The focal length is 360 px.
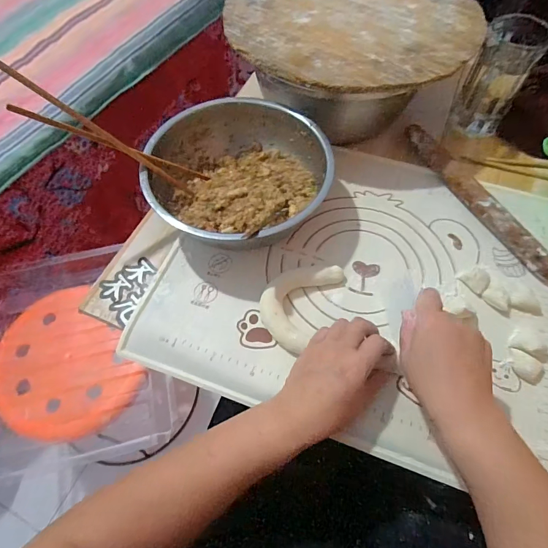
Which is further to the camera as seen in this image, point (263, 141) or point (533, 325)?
point (263, 141)

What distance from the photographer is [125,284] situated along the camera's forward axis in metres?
0.456

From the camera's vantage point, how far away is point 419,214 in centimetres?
50.1

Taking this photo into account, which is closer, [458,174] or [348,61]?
[348,61]

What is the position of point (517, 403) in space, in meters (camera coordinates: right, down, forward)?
(0.257, 0.136, 0.384)

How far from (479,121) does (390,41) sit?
19.8 centimetres

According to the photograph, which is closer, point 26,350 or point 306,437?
point 306,437

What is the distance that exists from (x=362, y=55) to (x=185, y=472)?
1.661ft

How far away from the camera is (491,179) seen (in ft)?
1.810

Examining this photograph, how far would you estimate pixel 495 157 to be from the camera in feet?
1.841

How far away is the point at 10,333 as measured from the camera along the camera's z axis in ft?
2.169

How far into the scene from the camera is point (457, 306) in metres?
0.417

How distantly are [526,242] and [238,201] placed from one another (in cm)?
36.0

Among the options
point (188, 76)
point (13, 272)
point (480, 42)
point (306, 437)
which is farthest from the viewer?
point (188, 76)

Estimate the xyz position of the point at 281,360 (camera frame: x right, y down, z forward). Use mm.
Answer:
(8, 96, 403)

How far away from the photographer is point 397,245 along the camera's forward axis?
0.476 meters

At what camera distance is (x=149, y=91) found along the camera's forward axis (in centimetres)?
87.5

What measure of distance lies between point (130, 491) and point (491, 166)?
0.622m

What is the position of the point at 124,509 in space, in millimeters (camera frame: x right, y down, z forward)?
(-119, 186, 288)

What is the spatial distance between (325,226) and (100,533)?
39.4cm

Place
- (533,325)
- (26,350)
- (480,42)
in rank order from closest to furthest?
1. (533,325)
2. (480,42)
3. (26,350)

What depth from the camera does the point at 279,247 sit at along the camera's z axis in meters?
0.476

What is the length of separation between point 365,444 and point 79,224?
2.484 ft
